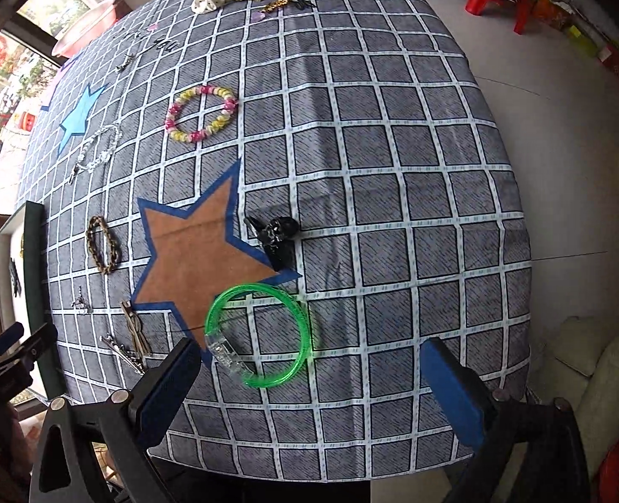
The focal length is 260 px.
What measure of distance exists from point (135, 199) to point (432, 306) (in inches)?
10.63

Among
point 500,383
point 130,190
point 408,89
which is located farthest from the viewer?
point 130,190

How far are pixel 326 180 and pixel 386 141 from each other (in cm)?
5.9

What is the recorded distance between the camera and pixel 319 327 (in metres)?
0.18

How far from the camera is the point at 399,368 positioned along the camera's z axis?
0.17 m

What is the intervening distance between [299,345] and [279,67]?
0.24 m

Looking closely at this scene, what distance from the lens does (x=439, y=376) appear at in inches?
3.30

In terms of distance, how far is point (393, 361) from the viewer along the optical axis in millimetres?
169

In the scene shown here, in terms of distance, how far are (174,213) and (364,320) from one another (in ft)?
0.57

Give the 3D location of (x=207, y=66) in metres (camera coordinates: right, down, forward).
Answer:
(-0.106, -0.197, 0.208)

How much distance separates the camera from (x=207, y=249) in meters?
0.19

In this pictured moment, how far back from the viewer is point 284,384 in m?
0.18

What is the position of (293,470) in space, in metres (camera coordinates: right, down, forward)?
(-0.014, 0.191, 0.168)

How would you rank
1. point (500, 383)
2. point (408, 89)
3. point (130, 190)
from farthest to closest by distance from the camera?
point (130, 190), point (408, 89), point (500, 383)

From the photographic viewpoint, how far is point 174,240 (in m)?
0.20

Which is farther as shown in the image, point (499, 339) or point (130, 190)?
point (130, 190)

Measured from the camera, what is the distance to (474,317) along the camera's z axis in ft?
0.54

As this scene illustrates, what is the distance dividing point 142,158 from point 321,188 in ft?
0.59

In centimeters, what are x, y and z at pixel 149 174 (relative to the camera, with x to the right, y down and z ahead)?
(-14.9, -7.4, 20.4)

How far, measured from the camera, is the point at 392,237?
6.88 inches

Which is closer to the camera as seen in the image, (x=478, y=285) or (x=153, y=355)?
(x=478, y=285)

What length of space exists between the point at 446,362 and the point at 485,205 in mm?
143
